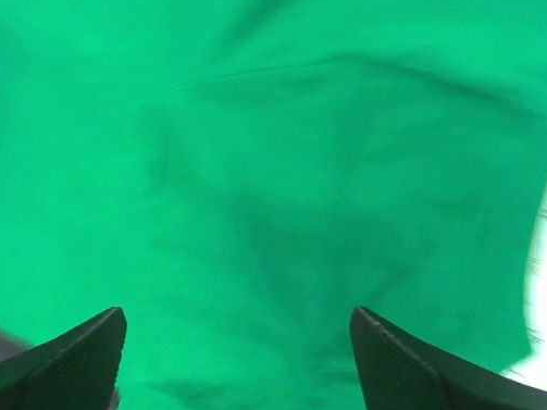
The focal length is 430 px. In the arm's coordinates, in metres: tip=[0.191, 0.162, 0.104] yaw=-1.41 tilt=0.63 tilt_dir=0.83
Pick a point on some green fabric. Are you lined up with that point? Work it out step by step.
Green fabric: pixel (238, 170)
Spot straight below the gripper: (309, 239)
Gap right in the image ~ -0.040 m
Gap up in the image ~ 0.033 m
Image right, in the arm's axes = (cos(yaw), sin(yaw)) = (cos(-1.41), sin(-1.41)) = (0.160, -0.987)
Image up, in the arm's axes = (-sin(yaw), cos(yaw)) = (0.987, 0.160)
Move = gap right * image right + gap up * image up = -0.040 * (0.160, -0.987) + 0.033 * (0.987, 0.160) = (0.026, 0.045) m
Goal = tip + move = (0.191, 0.162) + (0.026, 0.045) = (0.217, 0.207) m
Length of the move = sqrt(0.026**2 + 0.045**2) = 0.052 m
Lined up (within 0.02 m)? 0.052 >= 0.02, so no
